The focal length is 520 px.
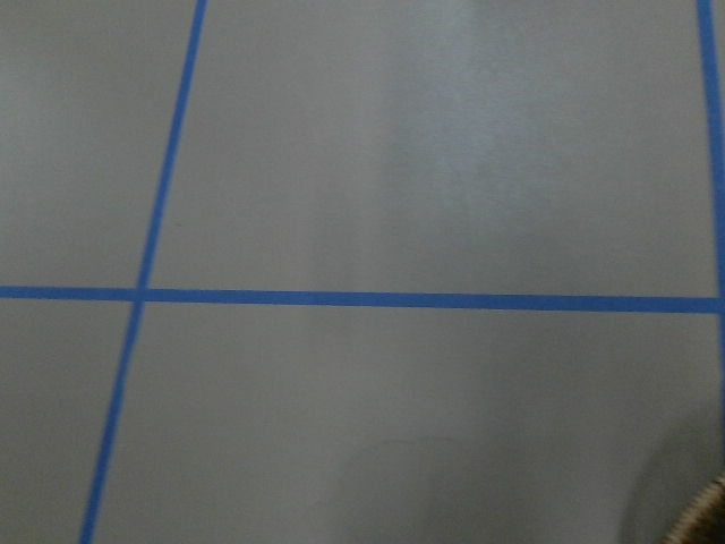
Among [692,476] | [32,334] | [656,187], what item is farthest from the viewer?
[32,334]

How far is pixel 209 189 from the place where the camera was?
0.414 metres

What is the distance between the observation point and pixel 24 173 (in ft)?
1.496

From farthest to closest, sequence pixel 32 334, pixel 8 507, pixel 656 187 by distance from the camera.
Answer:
pixel 32 334, pixel 8 507, pixel 656 187

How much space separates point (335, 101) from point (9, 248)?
0.300 metres

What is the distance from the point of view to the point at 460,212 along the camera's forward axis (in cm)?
36.7

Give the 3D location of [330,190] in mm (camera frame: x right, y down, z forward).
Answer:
(-25, -60, 392)

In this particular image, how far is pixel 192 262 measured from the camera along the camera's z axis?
400mm

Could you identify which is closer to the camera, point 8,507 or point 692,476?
point 692,476

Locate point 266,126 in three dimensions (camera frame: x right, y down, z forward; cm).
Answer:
(-7.7, -11.5, 41.8)

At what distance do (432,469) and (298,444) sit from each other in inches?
3.52

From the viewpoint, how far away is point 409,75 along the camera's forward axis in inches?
15.88

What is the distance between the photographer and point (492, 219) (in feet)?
1.187

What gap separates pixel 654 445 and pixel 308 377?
218 millimetres

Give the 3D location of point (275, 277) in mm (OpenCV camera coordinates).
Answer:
(-64, 5, 383)

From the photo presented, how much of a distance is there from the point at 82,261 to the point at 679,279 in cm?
43.5

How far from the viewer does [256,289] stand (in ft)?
1.260

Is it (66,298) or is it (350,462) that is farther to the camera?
(66,298)

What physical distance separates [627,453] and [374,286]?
0.187 meters

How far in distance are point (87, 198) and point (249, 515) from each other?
0.285m

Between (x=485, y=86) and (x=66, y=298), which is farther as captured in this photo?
(x=66, y=298)

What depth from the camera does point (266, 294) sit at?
0.381m

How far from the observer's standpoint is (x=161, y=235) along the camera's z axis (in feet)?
1.352
